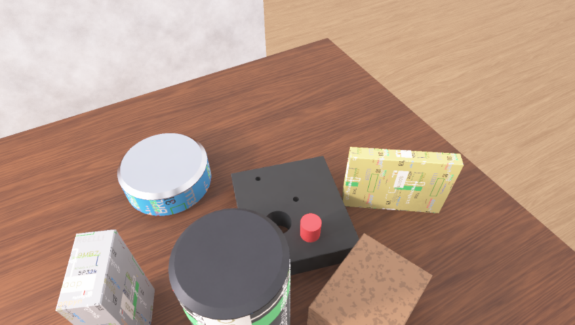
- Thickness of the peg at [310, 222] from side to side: 0.017 metres
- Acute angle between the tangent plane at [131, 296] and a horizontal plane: 90 degrees
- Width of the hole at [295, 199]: 0.006 metres
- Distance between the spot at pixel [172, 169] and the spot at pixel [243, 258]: 0.183 metres
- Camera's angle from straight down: 41 degrees
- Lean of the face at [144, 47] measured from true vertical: 0 degrees
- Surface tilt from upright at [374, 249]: 90 degrees
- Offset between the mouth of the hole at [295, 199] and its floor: 0.006 metres
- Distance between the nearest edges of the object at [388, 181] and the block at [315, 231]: 0.005 metres
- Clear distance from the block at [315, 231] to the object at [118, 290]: 0.080 metres
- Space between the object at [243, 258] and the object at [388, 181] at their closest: 0.110 metres
